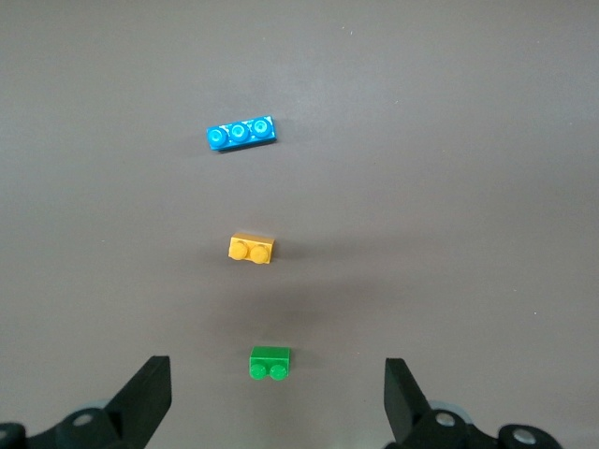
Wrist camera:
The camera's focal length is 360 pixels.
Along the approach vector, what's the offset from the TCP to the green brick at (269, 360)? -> 402 millimeters
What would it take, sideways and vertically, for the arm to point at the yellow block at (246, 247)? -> left by 73 millimeters, up by 1 millimeter
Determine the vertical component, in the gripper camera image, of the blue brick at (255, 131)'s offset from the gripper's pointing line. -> up by 167 millimeters
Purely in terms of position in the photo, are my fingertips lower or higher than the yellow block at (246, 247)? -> lower
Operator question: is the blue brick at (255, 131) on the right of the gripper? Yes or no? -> no
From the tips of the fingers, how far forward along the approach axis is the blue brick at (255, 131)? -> 358 millimeters
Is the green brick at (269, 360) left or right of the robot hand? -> left
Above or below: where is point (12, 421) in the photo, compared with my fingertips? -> below
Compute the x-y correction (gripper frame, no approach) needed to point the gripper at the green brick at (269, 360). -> left by 44 millimeters, down by 186 millimeters
